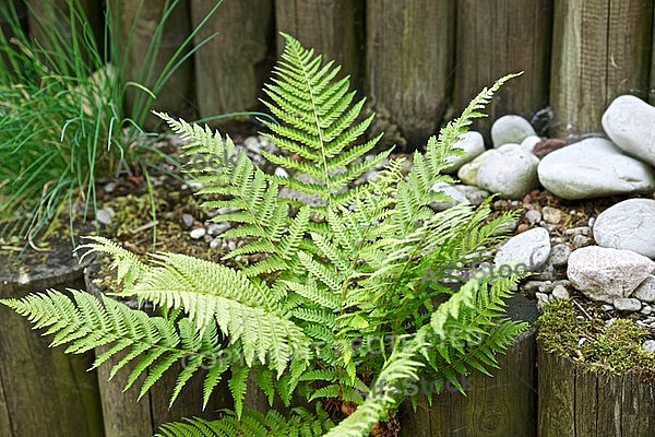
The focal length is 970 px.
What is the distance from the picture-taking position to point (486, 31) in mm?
3086

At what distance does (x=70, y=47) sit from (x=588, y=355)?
7.01 ft

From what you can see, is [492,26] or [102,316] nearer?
[102,316]

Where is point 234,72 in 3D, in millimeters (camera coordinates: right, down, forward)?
(-331, -517, 3426)

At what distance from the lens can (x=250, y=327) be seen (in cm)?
203

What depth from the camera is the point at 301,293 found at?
223 centimetres

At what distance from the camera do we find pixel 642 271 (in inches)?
96.6

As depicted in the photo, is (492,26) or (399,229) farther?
(492,26)

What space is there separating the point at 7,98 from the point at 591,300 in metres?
1.91

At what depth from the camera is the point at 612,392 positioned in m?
2.31

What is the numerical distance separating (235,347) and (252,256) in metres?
0.55

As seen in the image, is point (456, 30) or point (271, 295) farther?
point (456, 30)

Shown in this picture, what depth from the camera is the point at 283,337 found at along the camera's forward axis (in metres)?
2.12

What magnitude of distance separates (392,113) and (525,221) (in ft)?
2.08

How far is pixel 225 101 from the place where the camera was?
11.4 ft

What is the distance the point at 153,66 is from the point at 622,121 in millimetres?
1563

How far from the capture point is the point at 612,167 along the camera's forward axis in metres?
2.79

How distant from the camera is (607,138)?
300cm

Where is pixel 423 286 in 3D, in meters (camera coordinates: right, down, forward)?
(0.22, 0.16, 2.26)

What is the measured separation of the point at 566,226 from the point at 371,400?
109 cm

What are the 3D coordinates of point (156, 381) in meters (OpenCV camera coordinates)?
(-0.48, 0.46, 2.72)
